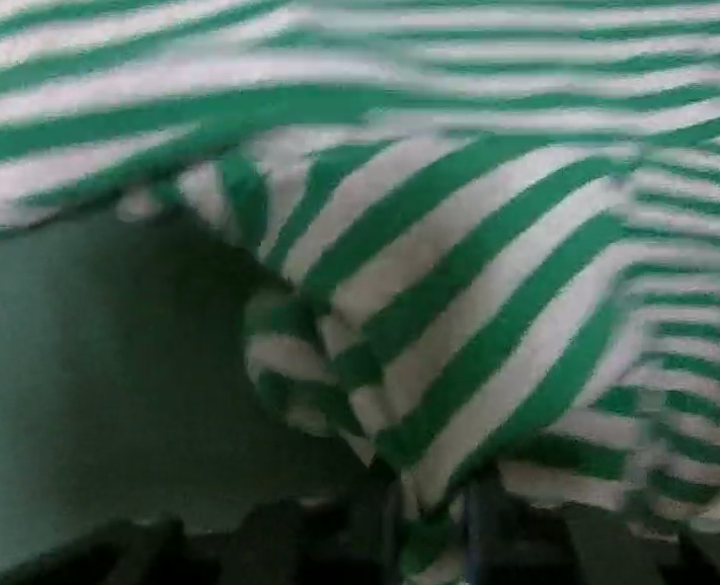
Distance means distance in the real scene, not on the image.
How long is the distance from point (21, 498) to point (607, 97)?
24.5cm

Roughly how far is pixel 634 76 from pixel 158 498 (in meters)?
0.240

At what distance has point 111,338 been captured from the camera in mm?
199

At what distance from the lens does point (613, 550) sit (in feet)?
0.288

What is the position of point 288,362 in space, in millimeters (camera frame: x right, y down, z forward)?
(-19, 19, 201)

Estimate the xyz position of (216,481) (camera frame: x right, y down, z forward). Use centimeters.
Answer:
(-3.8, 4.9, 19.2)

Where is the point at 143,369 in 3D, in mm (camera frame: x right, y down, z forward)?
(-59, 21, 198)

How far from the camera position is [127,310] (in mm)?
203

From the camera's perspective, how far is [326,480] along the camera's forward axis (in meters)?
0.200

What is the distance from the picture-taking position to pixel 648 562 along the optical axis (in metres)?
0.084

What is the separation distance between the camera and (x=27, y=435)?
0.597ft

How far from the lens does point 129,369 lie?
0.197 meters

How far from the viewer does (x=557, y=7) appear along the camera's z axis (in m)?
0.292

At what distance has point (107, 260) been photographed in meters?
0.207

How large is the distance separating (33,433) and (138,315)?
4.4cm
